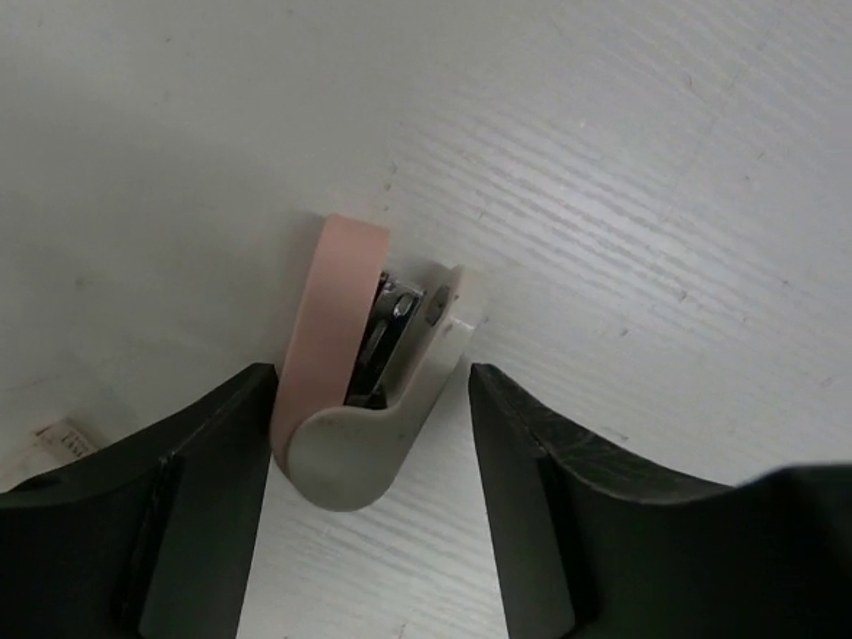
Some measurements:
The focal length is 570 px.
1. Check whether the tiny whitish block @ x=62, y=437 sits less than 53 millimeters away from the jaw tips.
nope
